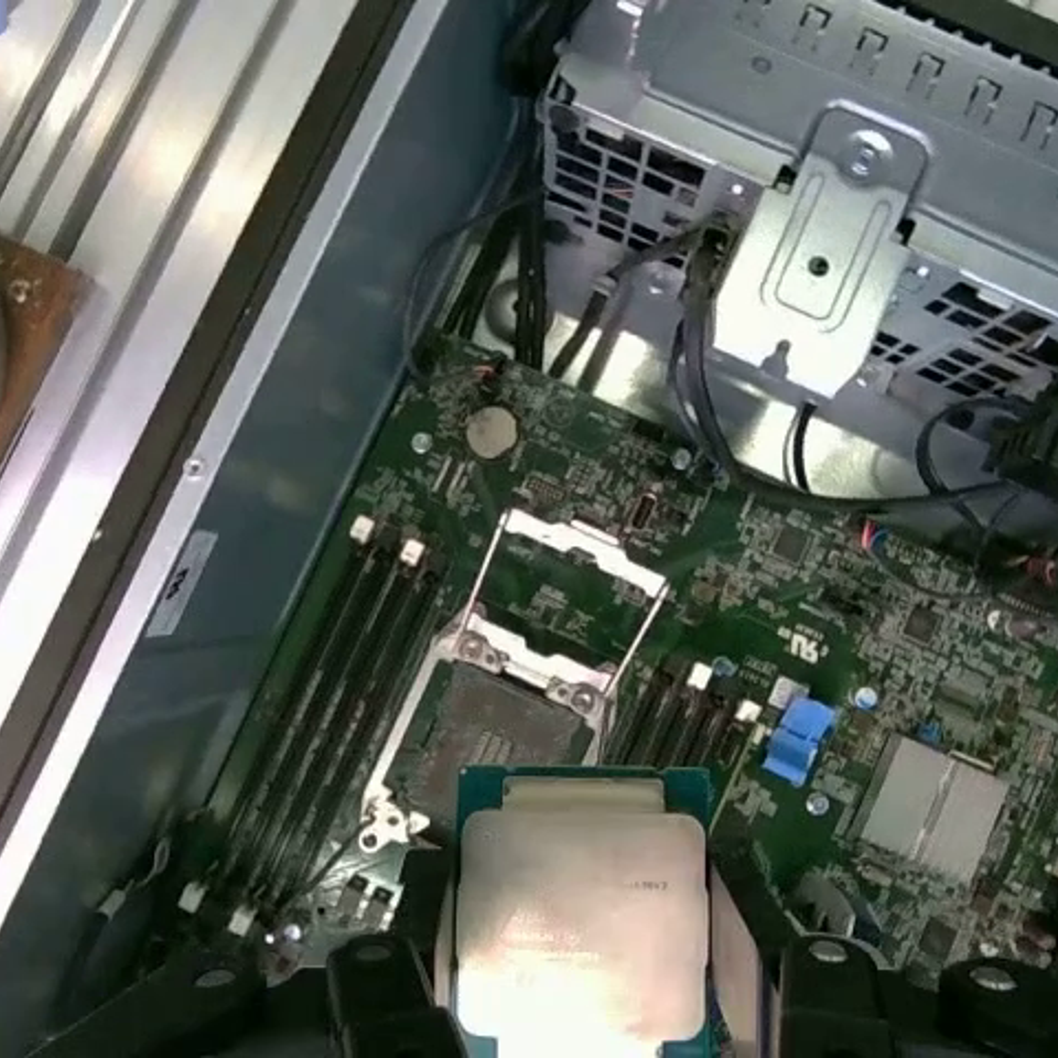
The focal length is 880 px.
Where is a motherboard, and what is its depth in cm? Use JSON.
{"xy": [543, 589], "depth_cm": 33.7}
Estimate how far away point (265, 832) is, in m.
0.33
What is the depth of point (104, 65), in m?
0.37
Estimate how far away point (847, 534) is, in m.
0.34
